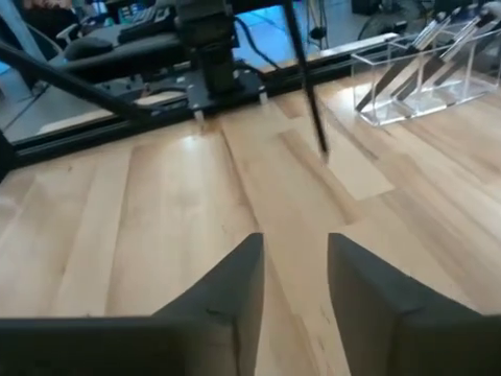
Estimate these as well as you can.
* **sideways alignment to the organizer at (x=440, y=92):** right 207 mm
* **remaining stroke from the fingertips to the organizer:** 338 mm
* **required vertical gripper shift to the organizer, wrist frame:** up 22 mm
